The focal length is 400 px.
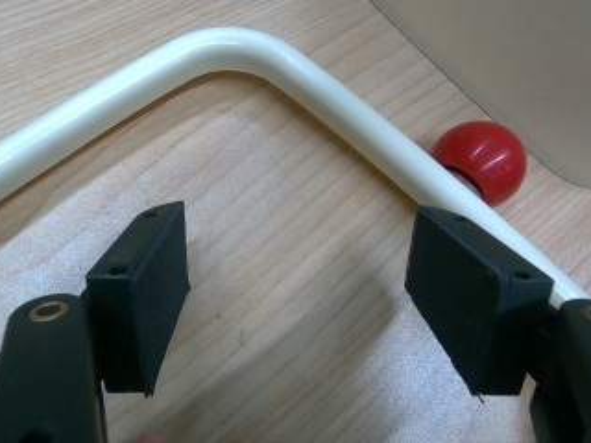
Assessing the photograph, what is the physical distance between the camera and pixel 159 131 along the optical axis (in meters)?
0.117

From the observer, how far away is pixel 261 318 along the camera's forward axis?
4.12 inches

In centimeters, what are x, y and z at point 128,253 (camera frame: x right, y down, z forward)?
(-2.9, 0.6, 6.8)

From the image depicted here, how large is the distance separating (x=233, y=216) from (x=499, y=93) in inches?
3.77

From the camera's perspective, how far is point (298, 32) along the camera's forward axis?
5.53 inches

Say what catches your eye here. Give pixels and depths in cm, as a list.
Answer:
- small red ball [482,161]: 11.0 cm

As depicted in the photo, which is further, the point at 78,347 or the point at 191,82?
the point at 191,82

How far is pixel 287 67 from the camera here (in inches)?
4.44

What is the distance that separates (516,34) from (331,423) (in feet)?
0.399

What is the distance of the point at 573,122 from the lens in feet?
0.407

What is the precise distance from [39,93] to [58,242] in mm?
49

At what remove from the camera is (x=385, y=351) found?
0.108m

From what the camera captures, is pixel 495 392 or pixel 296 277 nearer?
pixel 495 392

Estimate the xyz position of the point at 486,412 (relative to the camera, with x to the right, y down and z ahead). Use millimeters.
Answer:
(49, 50, 108)

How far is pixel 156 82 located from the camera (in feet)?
0.352

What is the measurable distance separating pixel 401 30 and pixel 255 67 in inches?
2.53

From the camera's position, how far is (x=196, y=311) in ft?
0.335

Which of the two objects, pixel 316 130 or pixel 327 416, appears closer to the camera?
pixel 327 416
